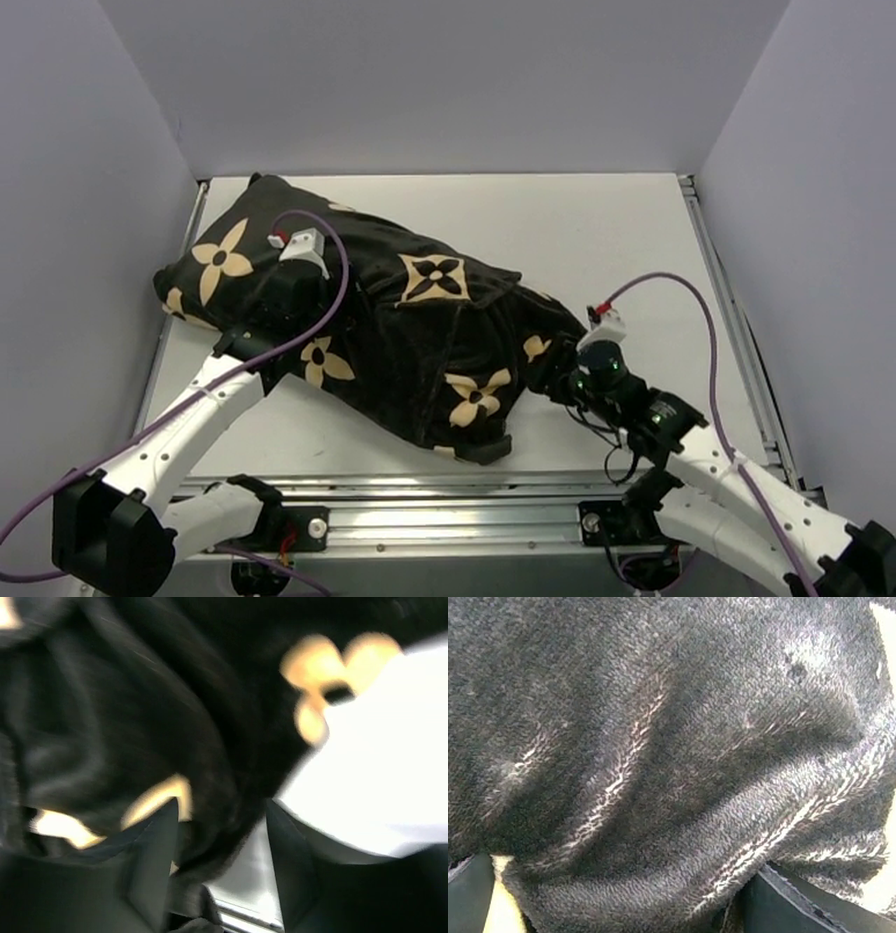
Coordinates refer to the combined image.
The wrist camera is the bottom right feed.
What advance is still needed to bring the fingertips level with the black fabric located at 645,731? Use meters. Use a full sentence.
Moving straight along its axis, the tool tip reaches the level of the black fabric located at 645,731 after 0.008 m.
